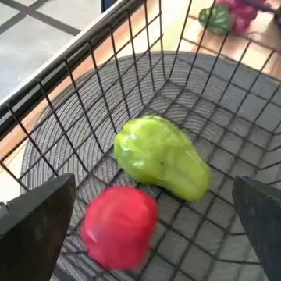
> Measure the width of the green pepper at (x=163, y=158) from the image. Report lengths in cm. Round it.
6
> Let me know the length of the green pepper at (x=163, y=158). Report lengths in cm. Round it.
10
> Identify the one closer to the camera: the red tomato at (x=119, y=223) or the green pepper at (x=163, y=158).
red tomato
